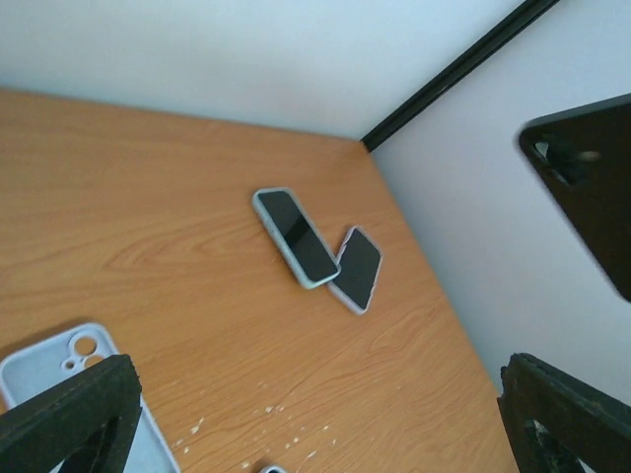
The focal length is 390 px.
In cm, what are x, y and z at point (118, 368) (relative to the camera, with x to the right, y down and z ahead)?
(-4.4, 3.0, 8.7)

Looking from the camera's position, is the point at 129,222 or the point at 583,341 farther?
the point at 583,341

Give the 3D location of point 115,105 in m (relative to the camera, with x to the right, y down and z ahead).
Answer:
(-0.230, -0.154, 0.448)

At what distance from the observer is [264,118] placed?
0.63 metres

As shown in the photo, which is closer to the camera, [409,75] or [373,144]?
[409,75]

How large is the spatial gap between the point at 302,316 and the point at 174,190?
21.7cm

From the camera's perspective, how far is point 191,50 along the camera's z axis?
437 mm

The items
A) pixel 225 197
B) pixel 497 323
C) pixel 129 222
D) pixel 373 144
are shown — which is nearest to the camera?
pixel 129 222

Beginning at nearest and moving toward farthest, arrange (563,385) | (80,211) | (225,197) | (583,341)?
(563,385) < (80,211) < (225,197) < (583,341)

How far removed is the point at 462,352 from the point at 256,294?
44.6 centimetres

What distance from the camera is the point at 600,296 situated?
25.53 inches

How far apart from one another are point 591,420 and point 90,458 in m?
0.10

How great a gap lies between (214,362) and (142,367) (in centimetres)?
7.0

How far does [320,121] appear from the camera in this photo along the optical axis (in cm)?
72.0

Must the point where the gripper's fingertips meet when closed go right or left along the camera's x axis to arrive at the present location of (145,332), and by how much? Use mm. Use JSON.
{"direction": "left", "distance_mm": 154}

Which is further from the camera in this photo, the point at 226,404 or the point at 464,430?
the point at 464,430

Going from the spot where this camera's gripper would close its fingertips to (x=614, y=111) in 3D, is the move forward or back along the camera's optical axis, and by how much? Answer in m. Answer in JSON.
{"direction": "forward", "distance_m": 0.054}

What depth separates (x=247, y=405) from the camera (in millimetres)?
382

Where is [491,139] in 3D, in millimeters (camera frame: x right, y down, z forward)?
(342, -188, 733)

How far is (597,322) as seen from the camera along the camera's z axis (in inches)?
25.77

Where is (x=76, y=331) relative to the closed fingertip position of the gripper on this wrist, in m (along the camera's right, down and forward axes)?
(-0.192, 0.041, 0.214)

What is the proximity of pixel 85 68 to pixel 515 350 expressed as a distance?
32.34 inches

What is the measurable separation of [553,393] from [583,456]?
0.035 feet

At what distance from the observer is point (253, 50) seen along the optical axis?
18.88 inches

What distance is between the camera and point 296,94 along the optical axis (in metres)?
0.60

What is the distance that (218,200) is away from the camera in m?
0.49

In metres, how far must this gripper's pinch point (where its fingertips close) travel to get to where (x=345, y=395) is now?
0.41
